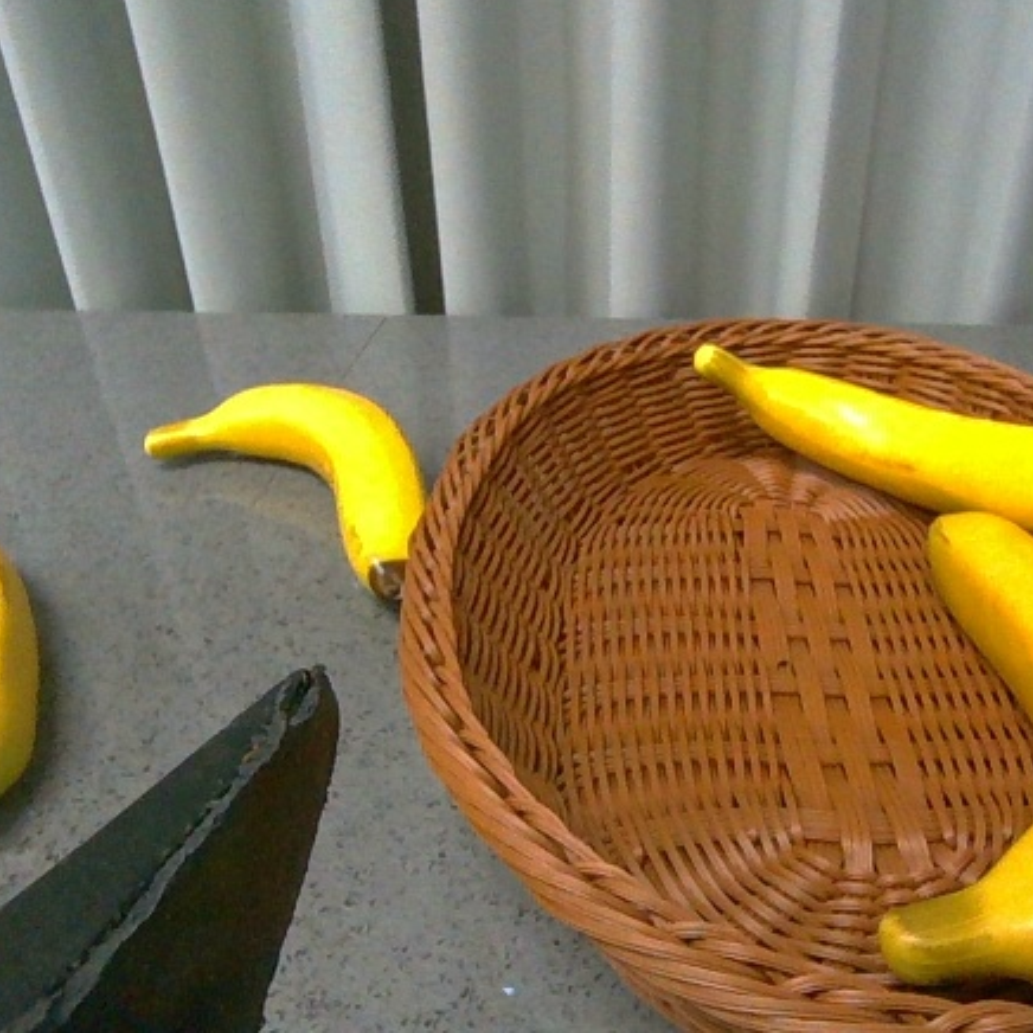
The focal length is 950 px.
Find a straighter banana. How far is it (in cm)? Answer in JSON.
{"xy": [934, 453], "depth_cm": 36.7}
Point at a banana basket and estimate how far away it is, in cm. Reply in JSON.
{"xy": [730, 607], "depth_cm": 34.7}
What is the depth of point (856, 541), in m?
0.386
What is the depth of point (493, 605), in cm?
30.7
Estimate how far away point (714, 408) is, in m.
0.438
